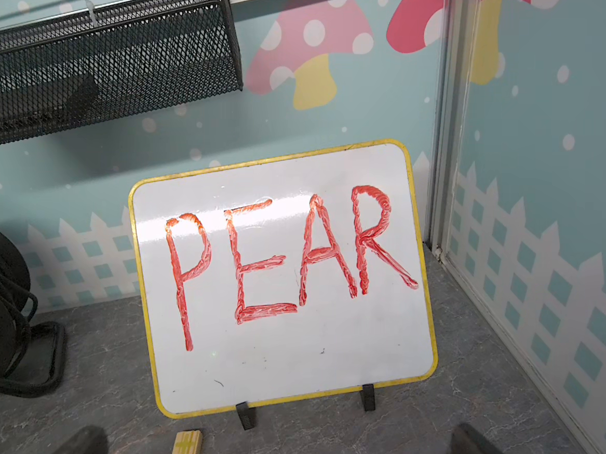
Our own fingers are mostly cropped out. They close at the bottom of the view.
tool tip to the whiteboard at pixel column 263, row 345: 13.6 in.
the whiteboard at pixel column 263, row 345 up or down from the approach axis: Down.
